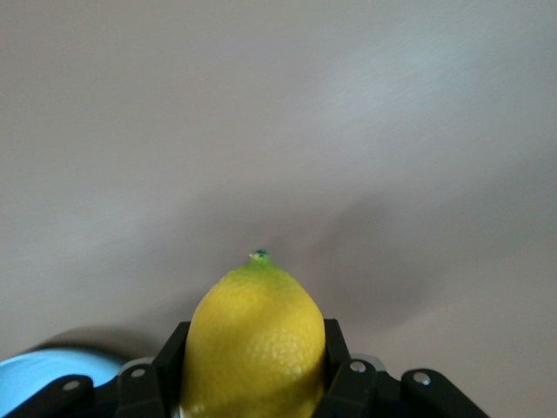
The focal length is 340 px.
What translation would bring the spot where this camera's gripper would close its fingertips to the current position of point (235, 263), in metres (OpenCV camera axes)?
(-0.020, -0.024, 0.063)

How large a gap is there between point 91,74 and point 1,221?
126 millimetres

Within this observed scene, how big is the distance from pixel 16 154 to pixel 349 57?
233mm

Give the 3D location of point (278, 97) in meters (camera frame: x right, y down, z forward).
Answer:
(-0.002, -0.070, 0.208)

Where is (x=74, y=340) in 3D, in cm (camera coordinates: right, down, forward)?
(-15.4, 9.7, 24.9)

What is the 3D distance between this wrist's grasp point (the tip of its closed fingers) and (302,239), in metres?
0.073

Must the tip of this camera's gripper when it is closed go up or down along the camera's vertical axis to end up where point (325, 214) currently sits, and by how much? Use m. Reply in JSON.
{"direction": "up", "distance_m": 0.057}

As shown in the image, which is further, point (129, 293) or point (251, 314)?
point (129, 293)

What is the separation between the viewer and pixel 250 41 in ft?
0.671

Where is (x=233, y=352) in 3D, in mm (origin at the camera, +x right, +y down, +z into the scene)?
(-16, 48, 112)

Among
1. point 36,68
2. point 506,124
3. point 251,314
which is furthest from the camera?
point 36,68

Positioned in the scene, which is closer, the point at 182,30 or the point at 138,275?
the point at 182,30

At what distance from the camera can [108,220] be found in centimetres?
23.2

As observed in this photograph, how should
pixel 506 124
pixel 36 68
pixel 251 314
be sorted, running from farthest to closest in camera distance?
1. pixel 36 68
2. pixel 506 124
3. pixel 251 314

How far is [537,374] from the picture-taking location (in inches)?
8.53

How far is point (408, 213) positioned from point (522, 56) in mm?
109

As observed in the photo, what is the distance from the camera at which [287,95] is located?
0.679 ft

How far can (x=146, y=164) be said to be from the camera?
223 mm

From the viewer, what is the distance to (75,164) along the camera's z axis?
8.99 inches

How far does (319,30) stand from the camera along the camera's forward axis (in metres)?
0.199

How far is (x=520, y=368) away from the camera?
21.7 cm

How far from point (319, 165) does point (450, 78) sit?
0.298 feet

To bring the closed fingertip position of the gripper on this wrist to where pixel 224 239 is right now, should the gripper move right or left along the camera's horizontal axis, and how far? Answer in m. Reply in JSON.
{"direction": "left", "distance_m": 0.027}

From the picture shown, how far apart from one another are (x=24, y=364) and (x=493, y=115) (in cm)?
34.7

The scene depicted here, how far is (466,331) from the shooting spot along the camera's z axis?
21.7 cm

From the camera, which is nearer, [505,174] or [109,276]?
[505,174]

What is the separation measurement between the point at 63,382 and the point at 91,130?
0.564 ft
